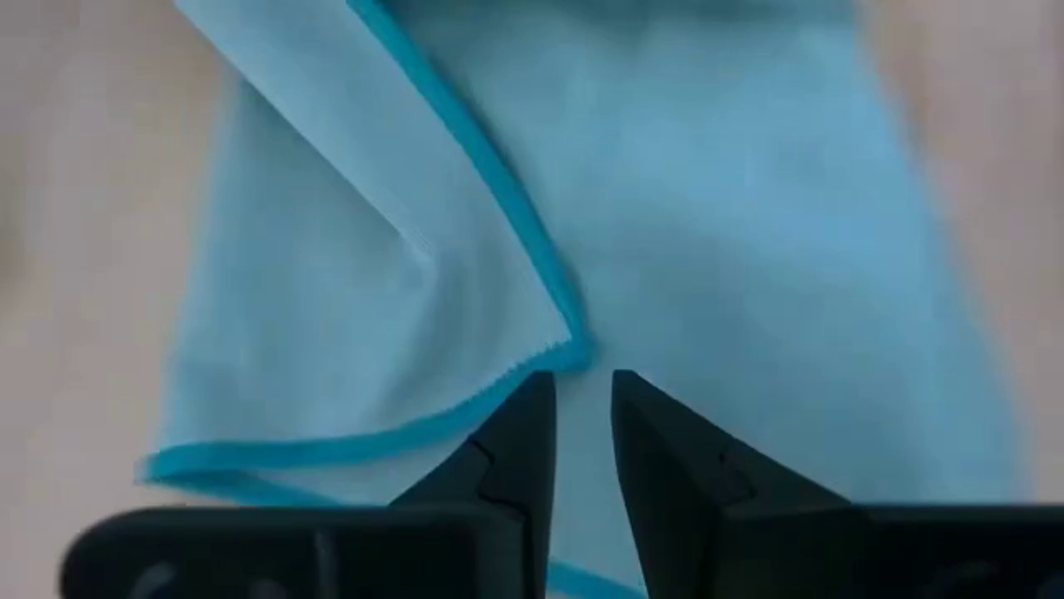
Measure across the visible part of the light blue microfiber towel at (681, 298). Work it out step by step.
Real span ≈ 20.9 cm
Opposite edges: (190, 298), (968, 298)
Span in pixels = 968 - 190 = 778 px
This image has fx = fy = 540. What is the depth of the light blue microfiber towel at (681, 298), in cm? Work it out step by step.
Depth = focal length * real span / span in pixels = 540 * 20.9 / 778 = 14.5 cm
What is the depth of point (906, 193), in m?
0.152
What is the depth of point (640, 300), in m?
0.142
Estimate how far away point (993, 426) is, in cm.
14.2
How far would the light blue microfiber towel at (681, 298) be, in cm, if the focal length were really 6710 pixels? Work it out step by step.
Depth = focal length * real span / span in pixels = 6710 * 20.9 / 778 = 180.3 cm
